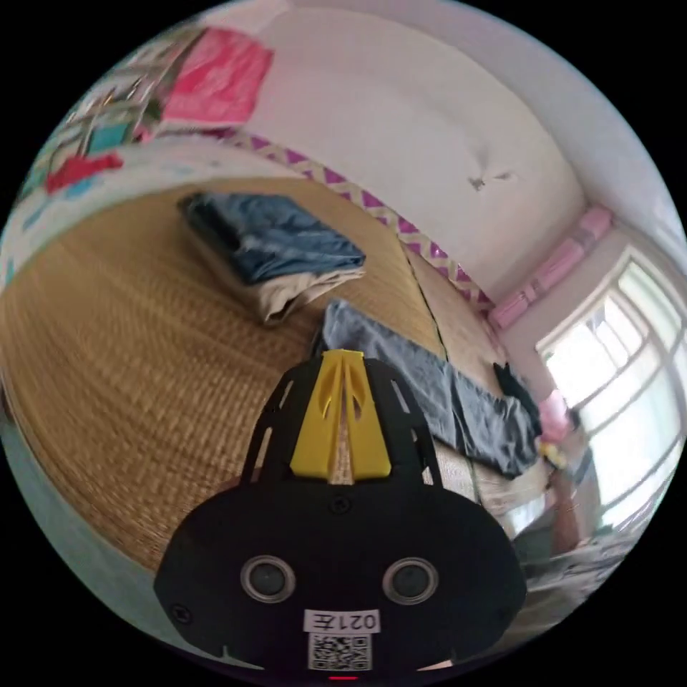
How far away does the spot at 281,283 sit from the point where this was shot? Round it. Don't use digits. thirteen inches
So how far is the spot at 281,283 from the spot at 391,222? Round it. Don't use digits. eighty inches
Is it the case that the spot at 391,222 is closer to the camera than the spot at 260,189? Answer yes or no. no
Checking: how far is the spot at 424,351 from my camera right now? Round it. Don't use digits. twenty-two inches
